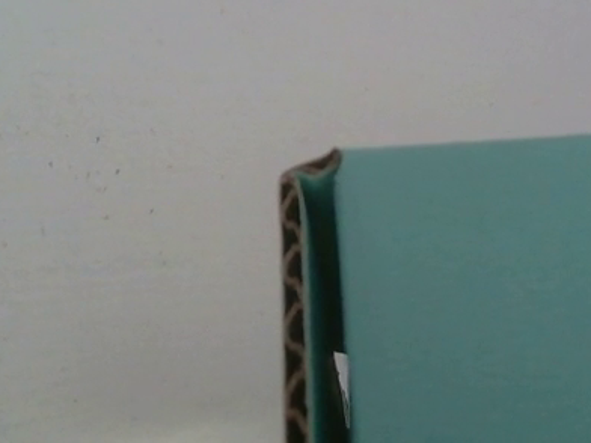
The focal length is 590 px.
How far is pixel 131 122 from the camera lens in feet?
0.511

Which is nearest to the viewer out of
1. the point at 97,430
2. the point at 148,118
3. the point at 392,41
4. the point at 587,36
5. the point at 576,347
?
the point at 576,347

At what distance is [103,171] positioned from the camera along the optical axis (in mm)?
151

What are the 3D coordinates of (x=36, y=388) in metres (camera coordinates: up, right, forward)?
(-0.038, -0.058, 0.136)

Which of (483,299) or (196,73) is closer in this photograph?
(483,299)

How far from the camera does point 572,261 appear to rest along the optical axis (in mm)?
58

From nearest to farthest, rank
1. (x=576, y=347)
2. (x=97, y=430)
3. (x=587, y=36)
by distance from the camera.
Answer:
(x=576, y=347), (x=97, y=430), (x=587, y=36)

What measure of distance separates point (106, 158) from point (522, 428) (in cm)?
12.5

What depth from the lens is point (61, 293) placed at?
0.142m

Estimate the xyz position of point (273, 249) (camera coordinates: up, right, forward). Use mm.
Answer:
(-8, -6, 158)

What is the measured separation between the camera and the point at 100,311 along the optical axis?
14.3 centimetres

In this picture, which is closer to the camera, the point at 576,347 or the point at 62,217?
the point at 576,347

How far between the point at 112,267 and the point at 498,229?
0.108 meters

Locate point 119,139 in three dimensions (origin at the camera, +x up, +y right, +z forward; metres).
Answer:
(0.021, -0.044, 0.154)

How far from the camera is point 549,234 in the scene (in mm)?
60

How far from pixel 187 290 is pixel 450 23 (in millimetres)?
119

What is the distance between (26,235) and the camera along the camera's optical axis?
5.63 inches

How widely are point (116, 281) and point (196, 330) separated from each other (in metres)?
0.023

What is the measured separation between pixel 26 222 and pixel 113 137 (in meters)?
0.029

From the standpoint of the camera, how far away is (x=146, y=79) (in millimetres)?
159

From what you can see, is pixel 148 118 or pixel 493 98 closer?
pixel 148 118

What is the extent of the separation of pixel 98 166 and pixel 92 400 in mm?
56

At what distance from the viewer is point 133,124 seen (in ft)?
0.511
